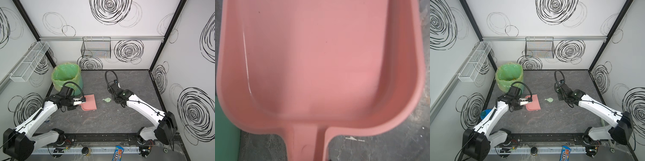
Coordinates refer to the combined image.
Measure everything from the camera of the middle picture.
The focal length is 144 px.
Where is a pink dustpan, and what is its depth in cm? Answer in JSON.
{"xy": [317, 45], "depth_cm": 11.5}
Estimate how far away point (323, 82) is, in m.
0.116
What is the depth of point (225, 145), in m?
0.209
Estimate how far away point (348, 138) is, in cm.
20.3
